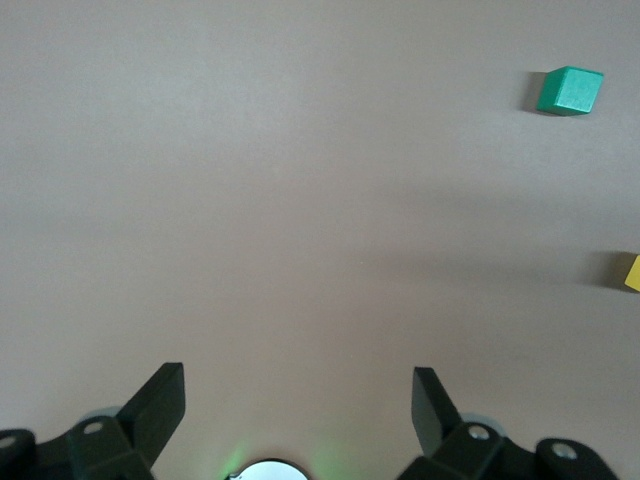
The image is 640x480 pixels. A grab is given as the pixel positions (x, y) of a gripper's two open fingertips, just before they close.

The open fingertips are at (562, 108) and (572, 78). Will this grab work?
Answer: No

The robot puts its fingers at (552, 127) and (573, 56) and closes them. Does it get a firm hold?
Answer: Yes

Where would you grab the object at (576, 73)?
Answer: [[545, 122], [589, 62]]

